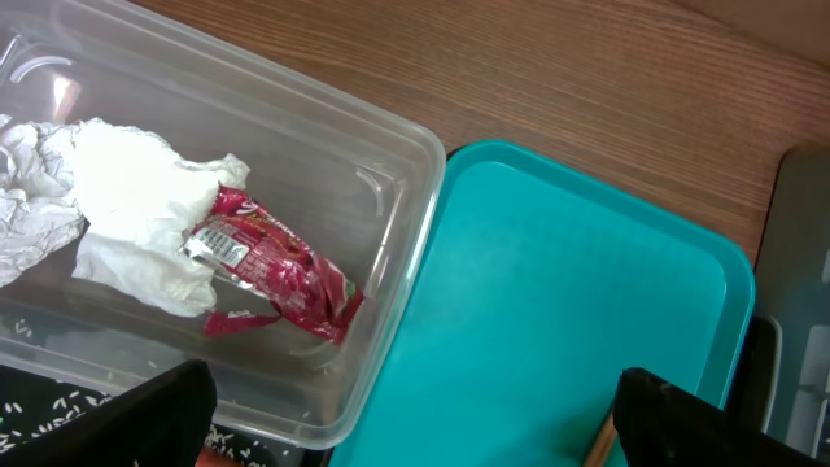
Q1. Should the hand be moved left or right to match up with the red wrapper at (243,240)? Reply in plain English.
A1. To reach the red wrapper at (243,240), the hand has to go left.

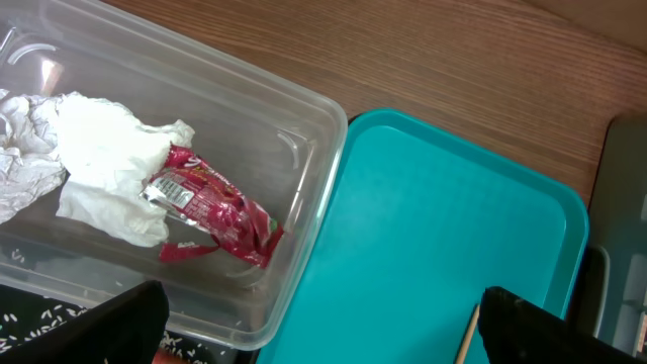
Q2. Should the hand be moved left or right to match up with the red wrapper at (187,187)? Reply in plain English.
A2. To reach the red wrapper at (187,187), the hand has to go left.

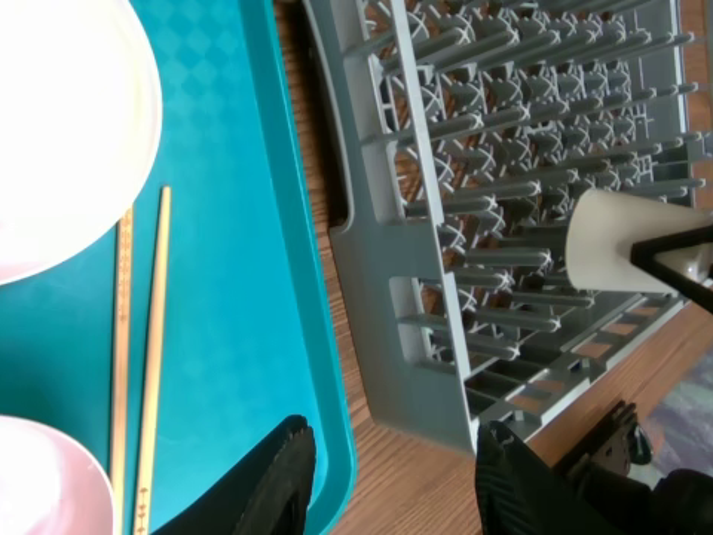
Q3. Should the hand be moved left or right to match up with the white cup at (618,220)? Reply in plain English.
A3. To reach the white cup at (618,220), the hand has to go right.

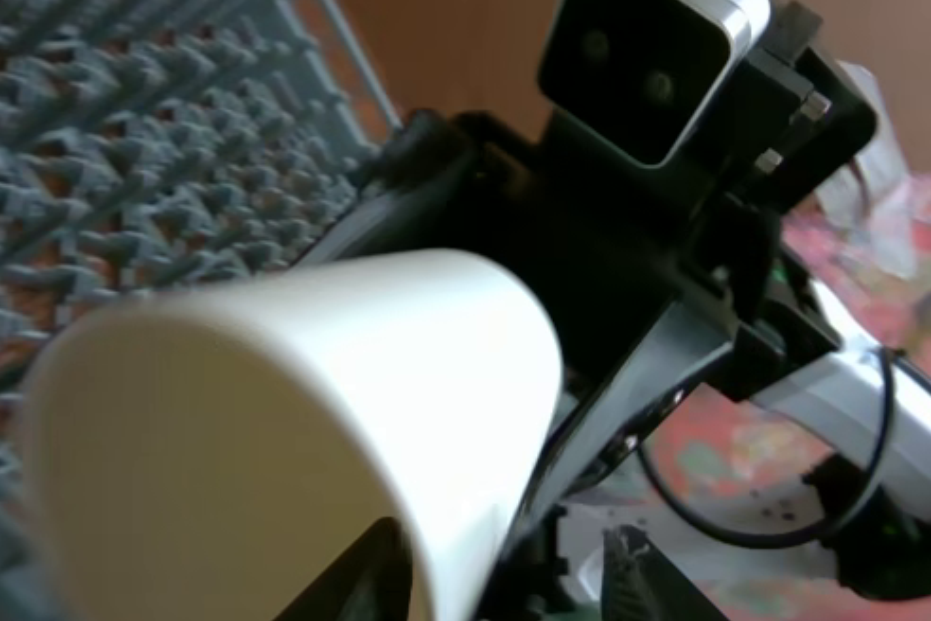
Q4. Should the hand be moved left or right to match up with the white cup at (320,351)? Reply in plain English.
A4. To reach the white cup at (320,351), the hand has to go left.

